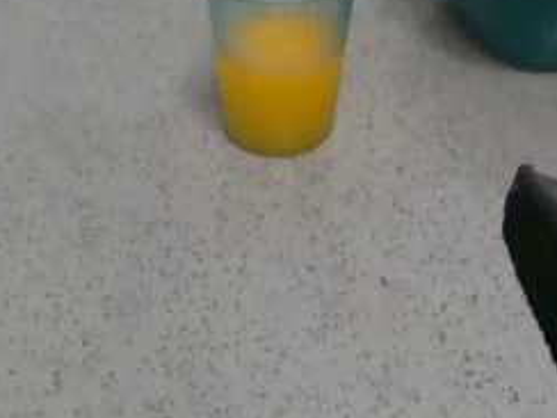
the surface at 112,161 to the surface at 128,145 dist - 0.02 metres
the surface at 165,62 z-depth - 0.52 metres
the cup at 281,44 camera distance - 0.40 metres
